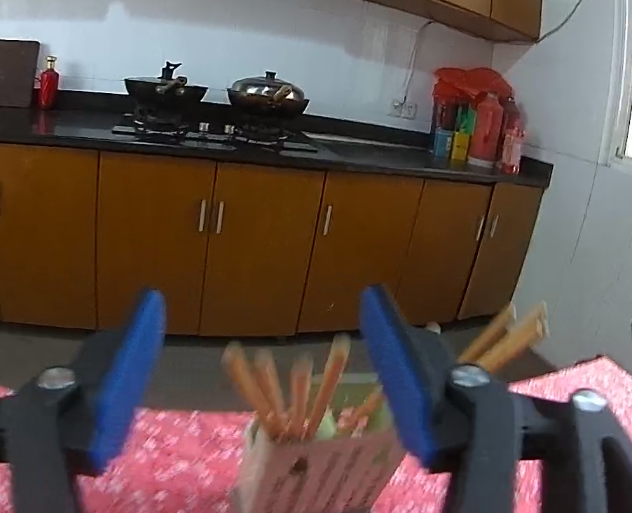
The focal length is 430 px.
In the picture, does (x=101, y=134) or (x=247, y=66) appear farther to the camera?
(x=247, y=66)

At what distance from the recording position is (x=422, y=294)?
186.6 centimetres

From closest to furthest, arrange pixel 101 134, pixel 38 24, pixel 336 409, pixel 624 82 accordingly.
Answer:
pixel 336 409, pixel 101 134, pixel 38 24, pixel 624 82

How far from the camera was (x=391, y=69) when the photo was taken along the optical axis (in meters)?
1.989

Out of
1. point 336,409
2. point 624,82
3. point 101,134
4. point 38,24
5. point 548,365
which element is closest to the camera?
point 336,409

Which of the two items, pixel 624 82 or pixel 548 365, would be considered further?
pixel 548 365

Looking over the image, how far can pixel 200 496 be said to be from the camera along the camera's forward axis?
0.355m

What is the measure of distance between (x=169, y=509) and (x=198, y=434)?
0.106 metres

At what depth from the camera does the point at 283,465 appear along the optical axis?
289 mm

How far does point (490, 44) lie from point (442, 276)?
1.385m

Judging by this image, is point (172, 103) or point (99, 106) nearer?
point (172, 103)

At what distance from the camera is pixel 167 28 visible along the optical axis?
156.7cm

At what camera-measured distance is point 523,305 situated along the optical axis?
2.038m

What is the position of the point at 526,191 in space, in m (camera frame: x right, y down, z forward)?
(1.005, -0.271, 1.856)

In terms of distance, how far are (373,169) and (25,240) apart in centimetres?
124.7

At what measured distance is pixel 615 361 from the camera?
4.987 ft

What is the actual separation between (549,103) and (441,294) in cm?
108.8

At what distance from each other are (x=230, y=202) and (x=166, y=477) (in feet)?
3.660

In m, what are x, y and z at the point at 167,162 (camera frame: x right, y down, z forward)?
(-0.466, -0.291, 1.270)

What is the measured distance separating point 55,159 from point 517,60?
2.244m

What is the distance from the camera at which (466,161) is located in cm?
197.0

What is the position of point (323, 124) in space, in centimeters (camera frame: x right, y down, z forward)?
(4.1, -62.0, 197.6)

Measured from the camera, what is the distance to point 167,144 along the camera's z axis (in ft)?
4.159
